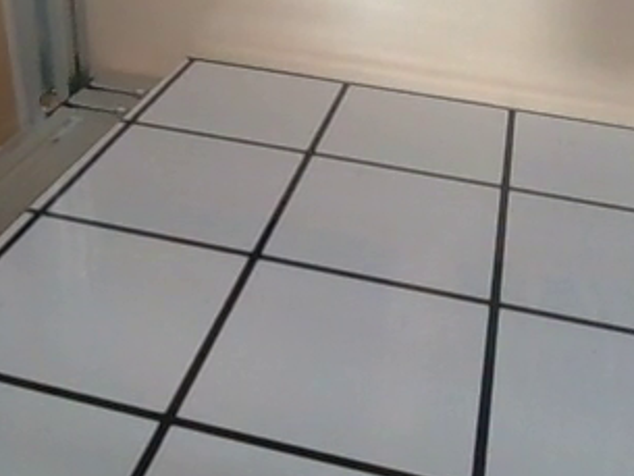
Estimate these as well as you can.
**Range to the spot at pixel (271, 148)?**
43.0 centimetres.

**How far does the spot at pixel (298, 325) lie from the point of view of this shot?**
The camera is 30.9 centimetres from the spot at pixel (298, 325).

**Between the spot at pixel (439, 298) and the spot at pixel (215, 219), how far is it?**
About 10.7 centimetres.

